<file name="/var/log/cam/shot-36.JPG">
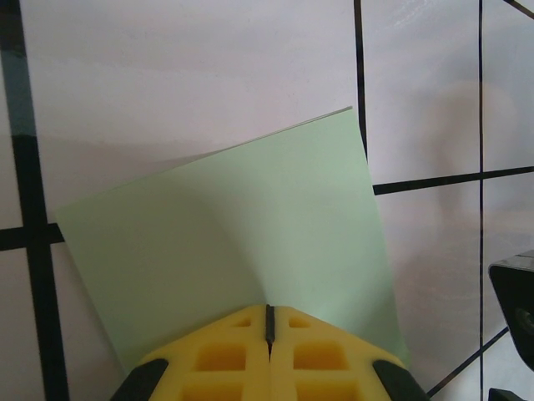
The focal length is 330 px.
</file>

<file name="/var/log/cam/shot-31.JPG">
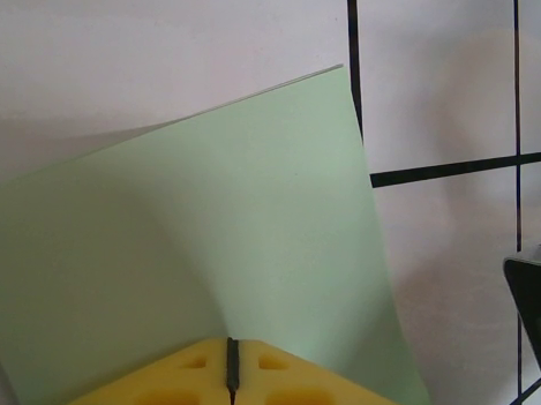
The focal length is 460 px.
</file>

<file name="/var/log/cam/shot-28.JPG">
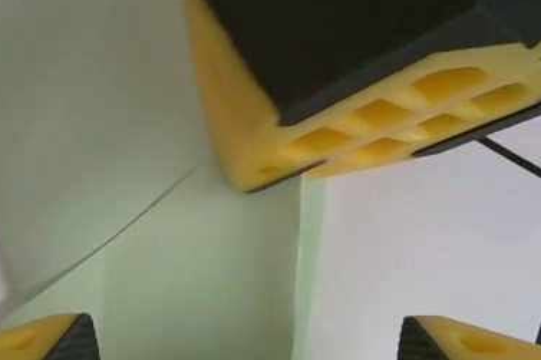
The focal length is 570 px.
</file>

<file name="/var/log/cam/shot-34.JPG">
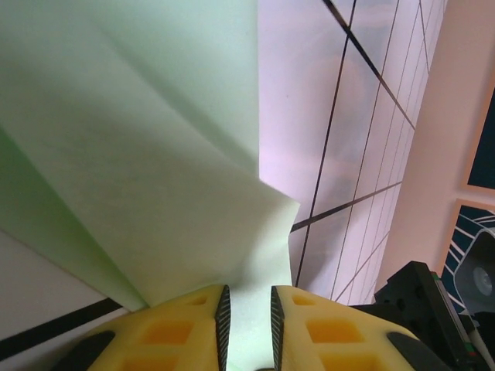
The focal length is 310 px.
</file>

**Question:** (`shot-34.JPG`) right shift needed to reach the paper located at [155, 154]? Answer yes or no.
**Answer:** No.

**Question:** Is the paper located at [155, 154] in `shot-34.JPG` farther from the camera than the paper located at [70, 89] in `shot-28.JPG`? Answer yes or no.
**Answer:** No.

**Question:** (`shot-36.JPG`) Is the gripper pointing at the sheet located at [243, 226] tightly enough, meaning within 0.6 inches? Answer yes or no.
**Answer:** No.

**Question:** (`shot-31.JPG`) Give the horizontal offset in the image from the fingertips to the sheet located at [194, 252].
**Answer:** 0.3 inches to the left.

